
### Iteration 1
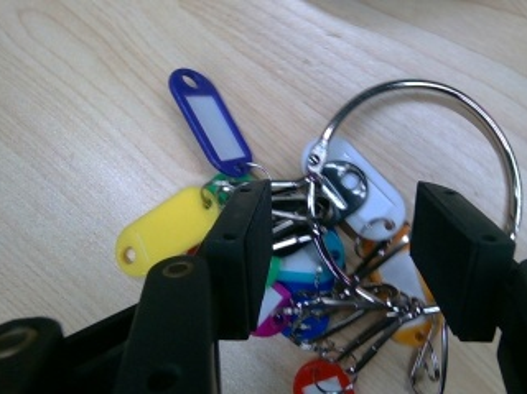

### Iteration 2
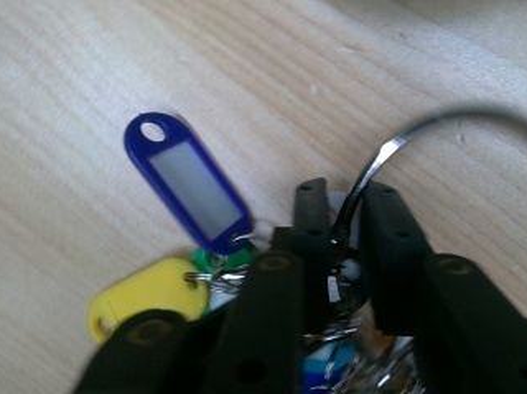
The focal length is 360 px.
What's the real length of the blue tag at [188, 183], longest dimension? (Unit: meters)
0.048

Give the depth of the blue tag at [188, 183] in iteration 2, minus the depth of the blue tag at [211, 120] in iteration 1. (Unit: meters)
-0.032

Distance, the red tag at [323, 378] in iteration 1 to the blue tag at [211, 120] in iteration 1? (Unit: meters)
0.107

